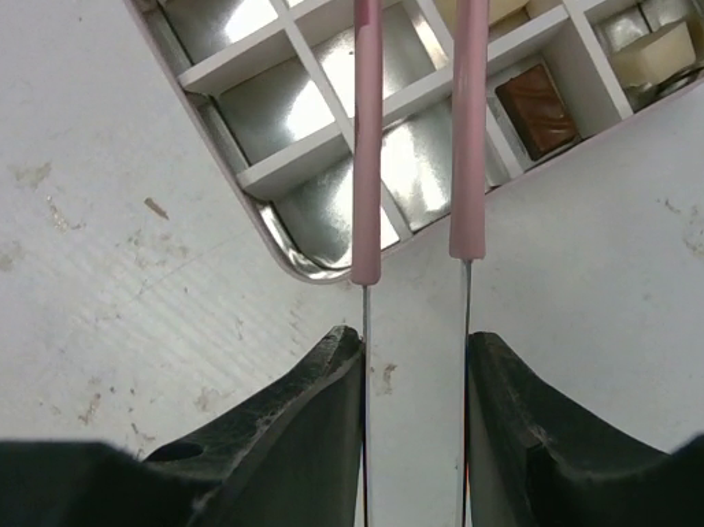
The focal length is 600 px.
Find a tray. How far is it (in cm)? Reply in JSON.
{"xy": [243, 2], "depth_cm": 25.1}
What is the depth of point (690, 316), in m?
0.28
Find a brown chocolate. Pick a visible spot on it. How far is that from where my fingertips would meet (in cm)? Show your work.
Where the fingertips would meet: pixel (413, 340), depth ≈ 14.9 cm
Brown chocolate: pixel (544, 125), depth ≈ 24.4 cm
Forward = object depth - fingertip depth = 24.4 - 14.9 = 9.5 cm
Right of the fingertips ≈ 5.2 cm
Down from the fingertips ≈ -7.7 cm
Straight-line distance = √(forward² + right² + down²) = √(9.5² + 5.2² + (-7.7)²) = 13.3 cm
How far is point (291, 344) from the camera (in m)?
0.27
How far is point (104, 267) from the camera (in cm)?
26.2
